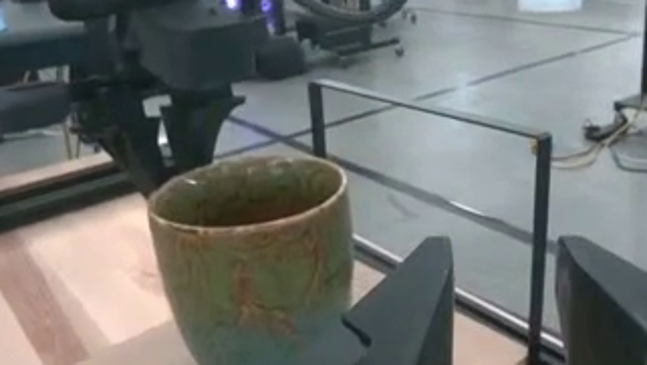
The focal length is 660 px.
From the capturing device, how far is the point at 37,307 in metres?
0.585

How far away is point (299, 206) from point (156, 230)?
90mm

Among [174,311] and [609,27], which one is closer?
[174,311]

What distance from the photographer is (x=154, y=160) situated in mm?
408

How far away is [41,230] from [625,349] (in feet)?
2.381

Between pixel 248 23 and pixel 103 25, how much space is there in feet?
0.270

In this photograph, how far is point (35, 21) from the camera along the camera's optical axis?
1.167m

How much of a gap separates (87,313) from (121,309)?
27 mm

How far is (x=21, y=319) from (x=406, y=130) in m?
3.096

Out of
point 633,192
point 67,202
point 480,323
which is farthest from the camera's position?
point 633,192

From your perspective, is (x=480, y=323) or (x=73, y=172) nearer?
(x=480, y=323)

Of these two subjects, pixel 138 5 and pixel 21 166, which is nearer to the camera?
pixel 138 5

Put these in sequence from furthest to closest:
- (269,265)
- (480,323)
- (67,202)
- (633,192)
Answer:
(633,192), (67,202), (480,323), (269,265)

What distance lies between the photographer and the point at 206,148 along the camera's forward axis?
1.407 ft

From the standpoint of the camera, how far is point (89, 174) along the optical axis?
82.9cm

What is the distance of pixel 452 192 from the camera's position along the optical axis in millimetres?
2772

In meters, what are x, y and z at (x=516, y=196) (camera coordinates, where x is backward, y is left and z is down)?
(-2.652, -0.808, 0.060)

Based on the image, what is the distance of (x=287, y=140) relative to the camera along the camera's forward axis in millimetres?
3466

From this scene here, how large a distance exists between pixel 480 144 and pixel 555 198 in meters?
0.730

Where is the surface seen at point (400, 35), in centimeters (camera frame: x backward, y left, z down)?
(-530.2, -63.5, -120.6)

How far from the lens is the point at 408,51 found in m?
5.013

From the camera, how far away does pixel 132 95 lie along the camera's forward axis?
38.7cm

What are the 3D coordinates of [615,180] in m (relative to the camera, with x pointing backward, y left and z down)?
(-2.675, -1.262, -0.005)
